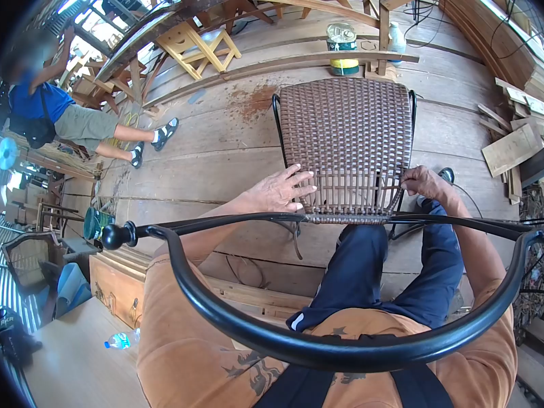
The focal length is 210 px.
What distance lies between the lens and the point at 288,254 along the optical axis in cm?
93.7

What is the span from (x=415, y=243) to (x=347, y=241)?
570 millimetres

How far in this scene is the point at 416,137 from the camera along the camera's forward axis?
821 millimetres

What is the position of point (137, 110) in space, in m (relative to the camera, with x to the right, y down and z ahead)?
(-1.455, -1.003, 1.739)

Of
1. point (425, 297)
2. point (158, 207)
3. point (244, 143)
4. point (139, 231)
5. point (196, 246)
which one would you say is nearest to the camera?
point (139, 231)

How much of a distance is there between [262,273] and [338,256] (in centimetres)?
57.9

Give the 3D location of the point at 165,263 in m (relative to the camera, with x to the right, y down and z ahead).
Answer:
(-0.156, 0.085, 0.268)

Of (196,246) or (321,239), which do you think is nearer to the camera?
(196,246)

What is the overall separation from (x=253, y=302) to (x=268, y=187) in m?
0.506

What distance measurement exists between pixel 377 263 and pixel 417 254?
1.720 feet

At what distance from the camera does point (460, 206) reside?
0.905 ft

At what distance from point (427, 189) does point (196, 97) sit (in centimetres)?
158.4

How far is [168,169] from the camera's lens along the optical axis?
131.7 centimetres

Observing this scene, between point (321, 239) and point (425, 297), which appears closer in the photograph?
point (425, 297)

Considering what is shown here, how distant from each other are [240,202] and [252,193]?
0.038m

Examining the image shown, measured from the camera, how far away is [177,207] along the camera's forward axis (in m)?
1.224

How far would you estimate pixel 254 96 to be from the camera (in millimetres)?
1179

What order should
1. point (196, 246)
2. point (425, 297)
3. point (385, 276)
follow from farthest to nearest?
1. point (385, 276)
2. point (425, 297)
3. point (196, 246)

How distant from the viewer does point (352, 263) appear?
42.2 centimetres

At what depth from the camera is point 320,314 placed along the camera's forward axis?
430 mm

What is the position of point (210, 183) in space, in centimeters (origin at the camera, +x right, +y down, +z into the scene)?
(-35.5, -11.9, 116.0)

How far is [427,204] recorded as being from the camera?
683 millimetres

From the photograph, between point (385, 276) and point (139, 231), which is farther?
point (385, 276)
